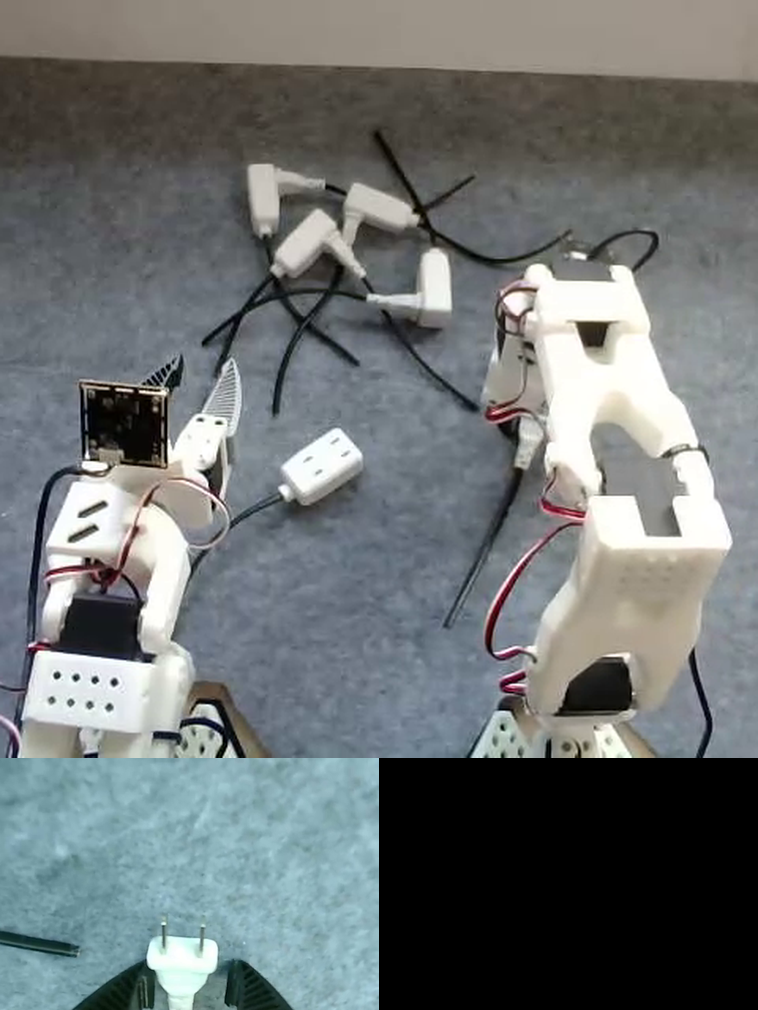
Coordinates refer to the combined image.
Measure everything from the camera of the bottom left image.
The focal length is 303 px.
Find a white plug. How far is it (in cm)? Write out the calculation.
Location: (182, 957)
Opposite edges: (148, 947), (207, 978)
Apparent span = √((207 − 148)² + (978 − 947)²) = 67 px
Physical span ≈ 2.4 cm
Depth = focal length × physical span ÷ apparent span = 303 × 2.4 ÷ 67 = 10.9 cm
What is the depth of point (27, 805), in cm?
8.7
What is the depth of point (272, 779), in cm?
8.4
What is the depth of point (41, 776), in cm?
8.3
